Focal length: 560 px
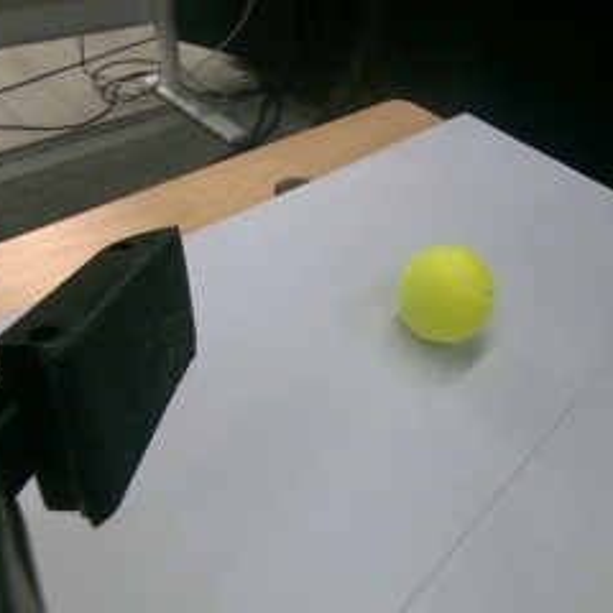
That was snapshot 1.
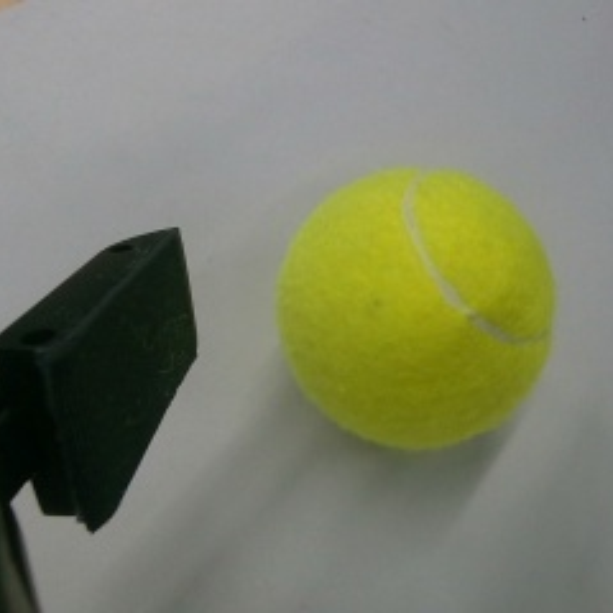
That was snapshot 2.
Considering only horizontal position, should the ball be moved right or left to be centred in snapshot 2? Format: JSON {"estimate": "left"}
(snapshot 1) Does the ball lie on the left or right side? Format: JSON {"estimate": "right"}
